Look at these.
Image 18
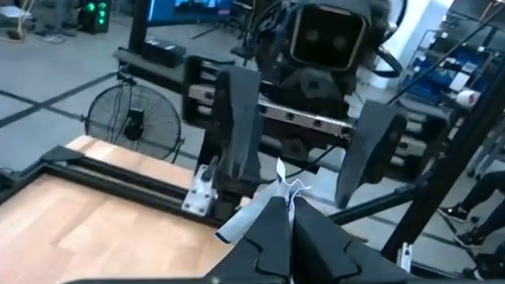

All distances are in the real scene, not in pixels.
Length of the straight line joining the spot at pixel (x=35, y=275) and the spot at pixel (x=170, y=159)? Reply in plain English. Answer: approx 5.6 ft
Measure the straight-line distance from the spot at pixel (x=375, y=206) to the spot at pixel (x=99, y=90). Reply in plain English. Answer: That's roughly 10.2 ft.
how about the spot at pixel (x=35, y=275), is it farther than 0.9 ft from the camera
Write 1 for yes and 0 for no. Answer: 1
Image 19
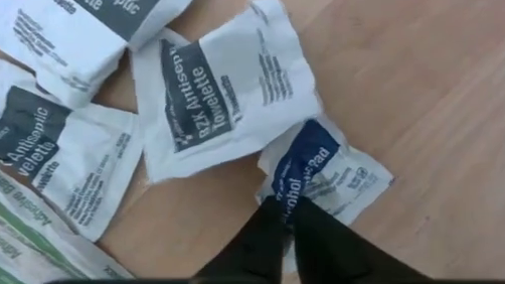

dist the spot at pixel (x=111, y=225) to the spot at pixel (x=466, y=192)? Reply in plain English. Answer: About 0.3 ft, straight-line.
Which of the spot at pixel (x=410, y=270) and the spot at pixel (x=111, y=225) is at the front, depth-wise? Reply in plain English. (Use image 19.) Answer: The spot at pixel (x=410, y=270).
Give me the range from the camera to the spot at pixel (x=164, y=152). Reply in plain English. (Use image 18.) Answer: The camera is 6.9 ft from the spot at pixel (x=164, y=152).
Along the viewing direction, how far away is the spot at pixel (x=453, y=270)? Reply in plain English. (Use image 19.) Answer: Approximately 0.3 ft.
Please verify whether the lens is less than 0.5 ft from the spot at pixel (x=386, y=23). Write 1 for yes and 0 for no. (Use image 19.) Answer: 1
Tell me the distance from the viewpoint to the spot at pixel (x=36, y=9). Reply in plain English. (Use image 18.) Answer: Somewhere near 13.5 ft.
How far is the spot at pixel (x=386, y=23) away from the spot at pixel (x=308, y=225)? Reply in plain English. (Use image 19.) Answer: I'd say 0.2 ft.
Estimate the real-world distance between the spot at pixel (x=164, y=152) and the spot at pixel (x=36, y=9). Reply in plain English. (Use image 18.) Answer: It comes to 11.1 ft.
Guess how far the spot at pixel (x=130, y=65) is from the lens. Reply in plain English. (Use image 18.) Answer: The spot at pixel (x=130, y=65) sits about 3.3 ft away.
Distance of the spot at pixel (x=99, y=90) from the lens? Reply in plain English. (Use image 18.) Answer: Depth: 10.3 ft.
